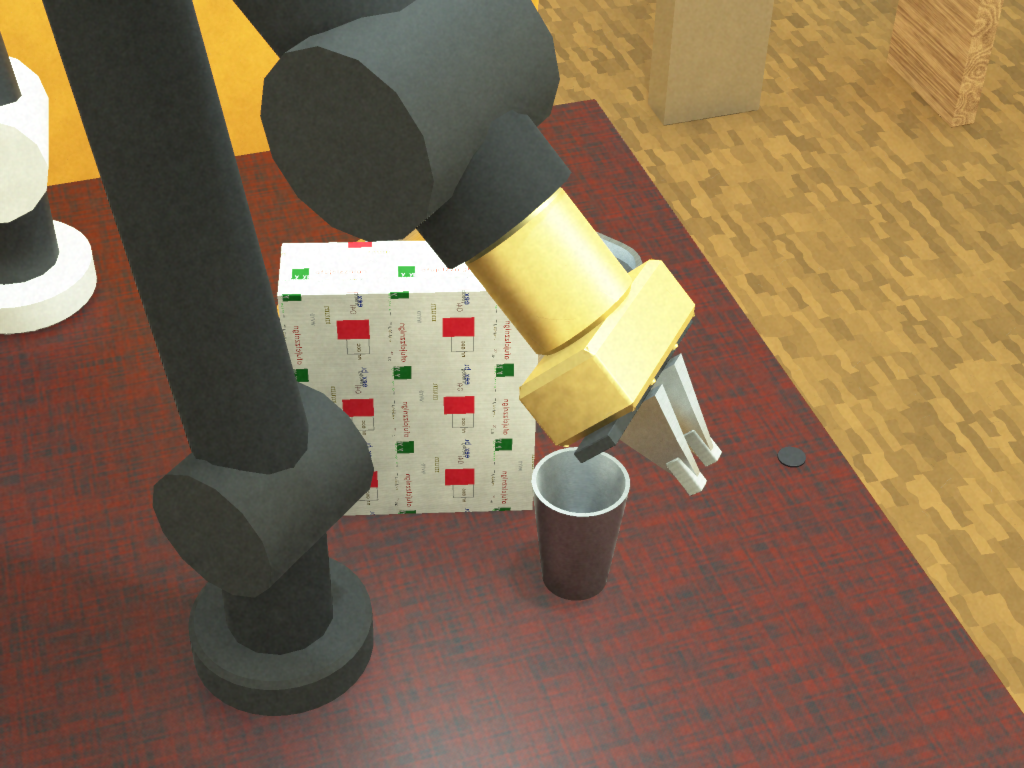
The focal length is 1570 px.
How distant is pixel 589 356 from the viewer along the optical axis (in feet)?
2.222

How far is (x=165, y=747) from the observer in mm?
1006

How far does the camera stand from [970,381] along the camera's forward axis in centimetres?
244.0

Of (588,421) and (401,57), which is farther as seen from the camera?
(588,421)

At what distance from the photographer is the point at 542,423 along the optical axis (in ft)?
2.310

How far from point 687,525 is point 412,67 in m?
0.590

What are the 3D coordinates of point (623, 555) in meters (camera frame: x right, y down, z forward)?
(0.081, 0.124, 1.138)

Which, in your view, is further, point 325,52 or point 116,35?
point 116,35

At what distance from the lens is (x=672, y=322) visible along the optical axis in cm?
73.3

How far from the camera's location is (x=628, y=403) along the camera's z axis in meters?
0.681

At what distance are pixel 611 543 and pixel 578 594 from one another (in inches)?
2.01

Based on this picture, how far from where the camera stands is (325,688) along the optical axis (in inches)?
40.11

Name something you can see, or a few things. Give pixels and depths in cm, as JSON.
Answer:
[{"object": "cup", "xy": [578, 536], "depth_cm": 105.1}, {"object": "coin", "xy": [791, 457], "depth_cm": 121.5}]

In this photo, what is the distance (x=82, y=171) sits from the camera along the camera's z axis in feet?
5.649

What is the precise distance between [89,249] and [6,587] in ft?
1.169

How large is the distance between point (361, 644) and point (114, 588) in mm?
197

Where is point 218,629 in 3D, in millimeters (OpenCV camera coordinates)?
(-193, 161, 1035)

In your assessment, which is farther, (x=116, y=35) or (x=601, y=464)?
(x=601, y=464)
